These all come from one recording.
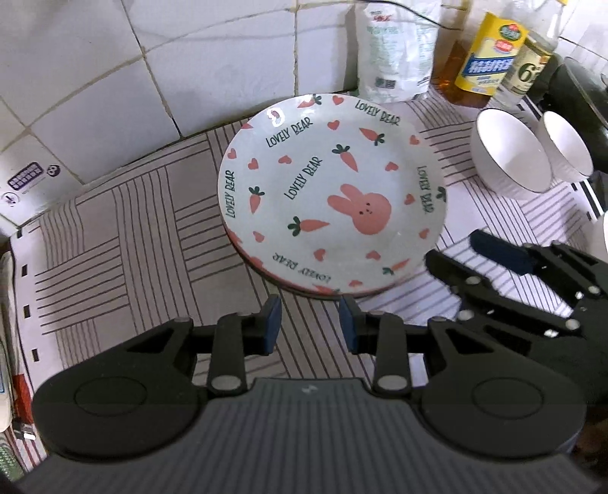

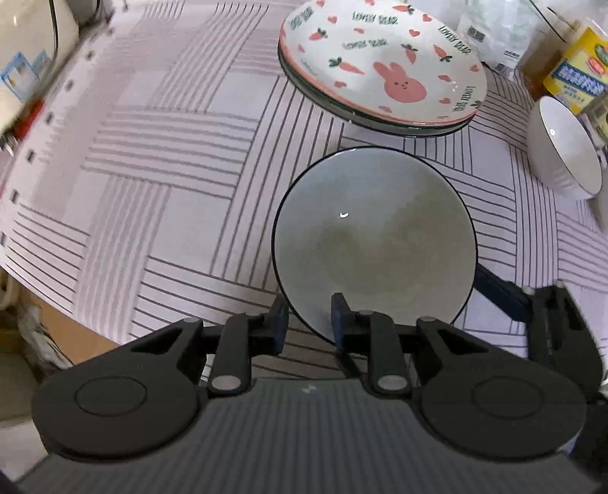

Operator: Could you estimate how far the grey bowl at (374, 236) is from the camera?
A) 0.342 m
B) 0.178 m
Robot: B) 0.178 m
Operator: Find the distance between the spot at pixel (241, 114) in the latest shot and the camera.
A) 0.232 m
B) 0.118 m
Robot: A) 0.232 m
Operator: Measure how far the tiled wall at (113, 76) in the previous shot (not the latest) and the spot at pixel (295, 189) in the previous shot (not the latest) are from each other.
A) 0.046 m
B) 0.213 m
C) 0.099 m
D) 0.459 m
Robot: B) 0.213 m
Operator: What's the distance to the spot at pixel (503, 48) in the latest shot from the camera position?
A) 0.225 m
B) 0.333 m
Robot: A) 0.225 m
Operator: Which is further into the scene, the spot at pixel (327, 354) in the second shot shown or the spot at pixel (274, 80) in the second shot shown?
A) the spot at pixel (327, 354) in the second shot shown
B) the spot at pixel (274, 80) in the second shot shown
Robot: B) the spot at pixel (274, 80) in the second shot shown
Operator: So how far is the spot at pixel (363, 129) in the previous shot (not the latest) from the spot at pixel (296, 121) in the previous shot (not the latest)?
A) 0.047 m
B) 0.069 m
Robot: B) 0.069 m
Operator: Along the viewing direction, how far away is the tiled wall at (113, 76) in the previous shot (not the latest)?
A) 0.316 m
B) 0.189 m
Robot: B) 0.189 m
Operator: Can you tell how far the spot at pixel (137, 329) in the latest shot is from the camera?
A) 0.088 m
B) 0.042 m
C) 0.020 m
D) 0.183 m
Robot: D) 0.183 m
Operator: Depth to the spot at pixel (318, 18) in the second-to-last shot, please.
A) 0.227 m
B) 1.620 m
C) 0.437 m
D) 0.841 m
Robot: A) 0.227 m
